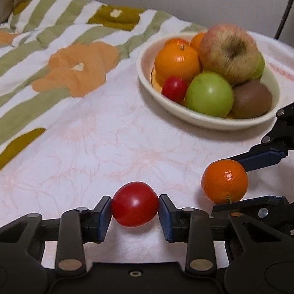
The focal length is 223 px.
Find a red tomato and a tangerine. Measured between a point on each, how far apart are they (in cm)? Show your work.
Red tomato: pixel (135, 204), depth ≈ 13.9 cm
Tangerine: pixel (224, 181), depth ≈ 14.9 cm
Gap in the image plane ≈ 6.4 cm
Depth gap = 14.9 - 13.9 = 1.0 cm
Straight-line distance = √(gap in the image plane² + depth gap²) = √(6.4² + 1.0²) = 6.5 cm
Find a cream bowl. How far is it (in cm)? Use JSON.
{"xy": [202, 119], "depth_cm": 21.0}
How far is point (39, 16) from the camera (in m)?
0.806
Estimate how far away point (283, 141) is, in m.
0.138
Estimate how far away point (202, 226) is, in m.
0.088
